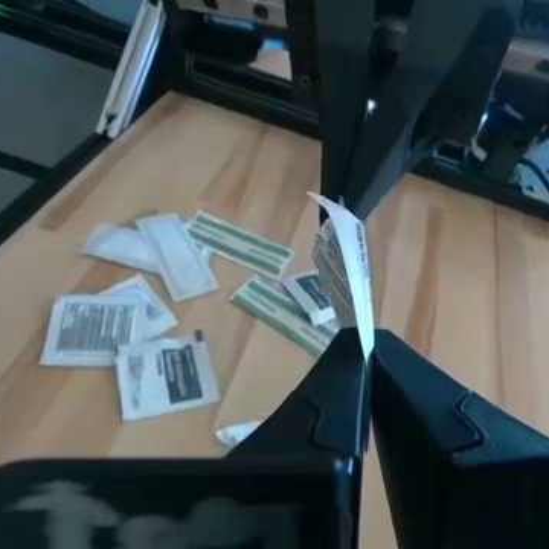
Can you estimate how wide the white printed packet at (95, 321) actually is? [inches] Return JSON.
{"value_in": 2.2}

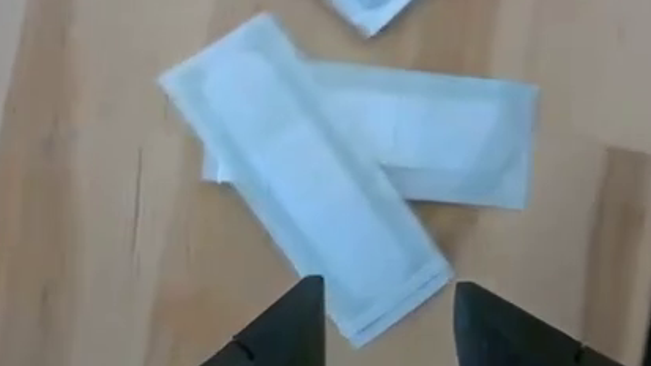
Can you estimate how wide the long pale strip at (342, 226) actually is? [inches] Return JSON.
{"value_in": 1.2}

